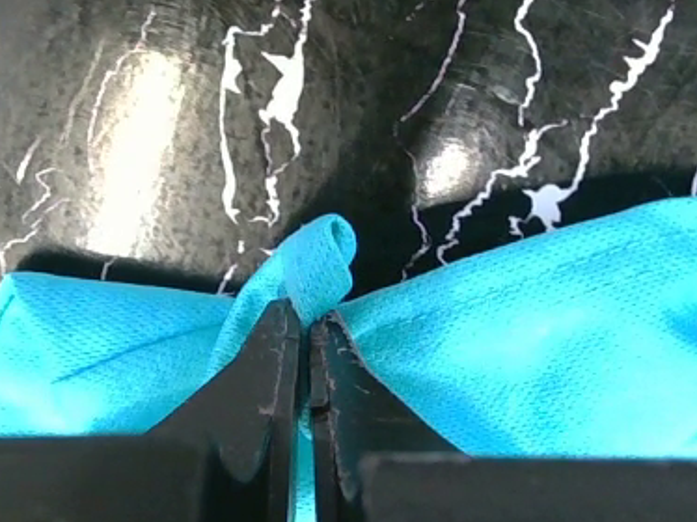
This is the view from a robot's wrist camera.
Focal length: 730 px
Prompt: is the spot at pixel (271, 461) behind the spot at pixel (548, 13) depth-wise
Response: No

Prompt: What's the depth of the spot at pixel (369, 82) in this frame? A rough figure will do.
Response: The camera's distance to the spot at pixel (369, 82) comes out to 159 millimetres.

Prompt: How far back from the lens is the spot at pixel (535, 84)? A rough figure will do.
Response: The estimated depth of the spot at pixel (535, 84) from the camera is 159 millimetres.

